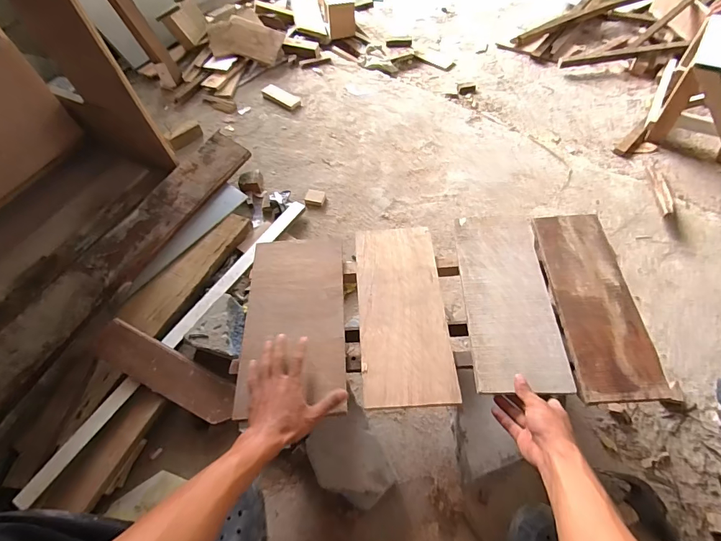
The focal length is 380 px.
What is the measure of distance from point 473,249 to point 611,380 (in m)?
0.305

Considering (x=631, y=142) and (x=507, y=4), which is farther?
(x=507, y=4)

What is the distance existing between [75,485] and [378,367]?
1.944ft

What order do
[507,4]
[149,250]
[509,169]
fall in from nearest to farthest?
[149,250]
[509,169]
[507,4]

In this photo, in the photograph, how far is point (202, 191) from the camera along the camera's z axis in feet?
3.471

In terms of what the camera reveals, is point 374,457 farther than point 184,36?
No

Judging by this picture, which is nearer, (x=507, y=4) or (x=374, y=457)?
(x=374, y=457)

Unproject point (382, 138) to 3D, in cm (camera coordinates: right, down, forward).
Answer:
(7.1, -42.4, 122.5)

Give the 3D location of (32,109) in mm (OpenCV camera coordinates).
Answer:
(-919, -451, 1067)

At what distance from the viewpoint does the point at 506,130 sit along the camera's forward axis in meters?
1.219

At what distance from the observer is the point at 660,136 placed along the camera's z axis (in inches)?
45.18

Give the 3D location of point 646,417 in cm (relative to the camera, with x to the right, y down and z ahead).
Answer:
(55.1, 28.3, 73.4)

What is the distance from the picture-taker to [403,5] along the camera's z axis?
1801mm

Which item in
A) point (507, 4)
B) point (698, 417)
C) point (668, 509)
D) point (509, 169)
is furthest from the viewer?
point (507, 4)

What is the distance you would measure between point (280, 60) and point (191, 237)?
35.67 inches

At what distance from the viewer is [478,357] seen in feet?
2.014

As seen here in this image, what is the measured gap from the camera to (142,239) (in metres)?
0.960

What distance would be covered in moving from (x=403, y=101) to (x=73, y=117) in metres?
1.033

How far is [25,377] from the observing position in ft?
2.551

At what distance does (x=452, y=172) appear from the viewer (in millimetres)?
1126

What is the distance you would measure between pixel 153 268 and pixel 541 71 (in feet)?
4.839

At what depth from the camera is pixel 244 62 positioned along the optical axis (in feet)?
4.897

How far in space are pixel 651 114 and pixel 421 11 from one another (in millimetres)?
1126
